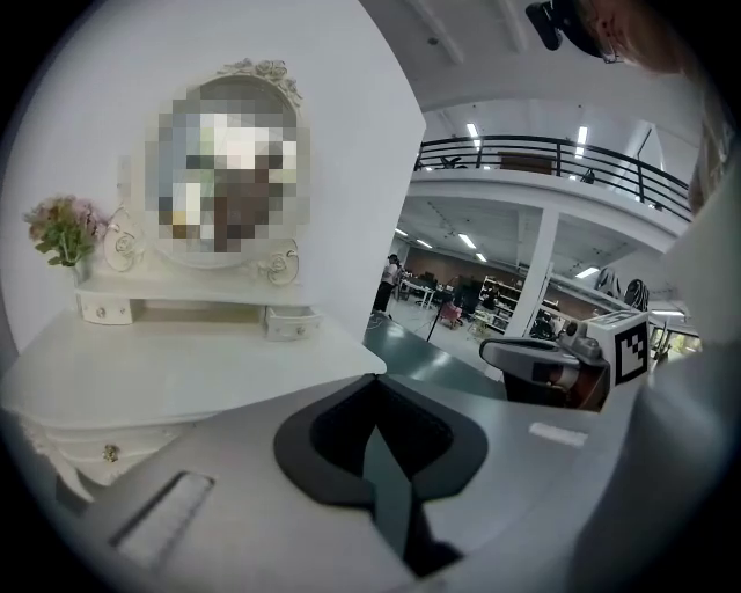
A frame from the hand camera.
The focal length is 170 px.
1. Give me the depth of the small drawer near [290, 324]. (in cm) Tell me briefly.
The small drawer near [290, 324] has a depth from the camera of 46.3 cm.
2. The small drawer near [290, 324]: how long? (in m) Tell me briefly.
The estimate for the length of the small drawer near [290, 324] is 0.163 m.
